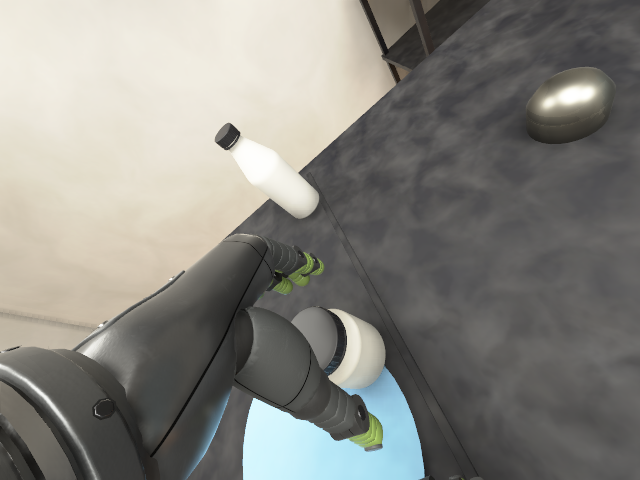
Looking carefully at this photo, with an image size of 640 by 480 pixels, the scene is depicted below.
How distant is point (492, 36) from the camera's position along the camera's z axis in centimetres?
38.4

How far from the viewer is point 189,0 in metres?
1.034

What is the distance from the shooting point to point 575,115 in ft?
0.785

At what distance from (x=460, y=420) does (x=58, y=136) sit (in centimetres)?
175.7

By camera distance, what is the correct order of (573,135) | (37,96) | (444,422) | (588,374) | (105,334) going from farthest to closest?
(37,96)
(573,135)
(444,422)
(588,374)
(105,334)

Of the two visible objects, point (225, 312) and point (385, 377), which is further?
point (385, 377)

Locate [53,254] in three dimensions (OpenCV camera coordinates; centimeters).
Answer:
(-161.0, 8.8, 158.0)

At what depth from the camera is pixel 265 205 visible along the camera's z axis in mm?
545

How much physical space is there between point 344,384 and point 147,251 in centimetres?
194.3

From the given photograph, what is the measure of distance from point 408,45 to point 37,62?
1.544 m

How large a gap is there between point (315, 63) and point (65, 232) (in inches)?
66.44

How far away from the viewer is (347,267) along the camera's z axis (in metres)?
0.352

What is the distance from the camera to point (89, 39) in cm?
102.3

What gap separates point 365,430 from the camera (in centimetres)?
12.7

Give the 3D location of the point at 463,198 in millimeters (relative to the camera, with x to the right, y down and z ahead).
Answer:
(165, -48, 300)

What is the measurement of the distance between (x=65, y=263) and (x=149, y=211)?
0.657 meters

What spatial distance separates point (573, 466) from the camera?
0.174 m

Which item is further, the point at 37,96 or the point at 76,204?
the point at 76,204

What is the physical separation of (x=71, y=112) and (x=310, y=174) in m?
1.342

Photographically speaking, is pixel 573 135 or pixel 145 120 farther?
pixel 145 120

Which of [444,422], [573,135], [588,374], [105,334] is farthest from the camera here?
[573,135]

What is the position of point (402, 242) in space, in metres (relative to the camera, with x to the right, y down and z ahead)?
(0.101, 0.003, 0.321)

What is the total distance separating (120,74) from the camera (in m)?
1.120
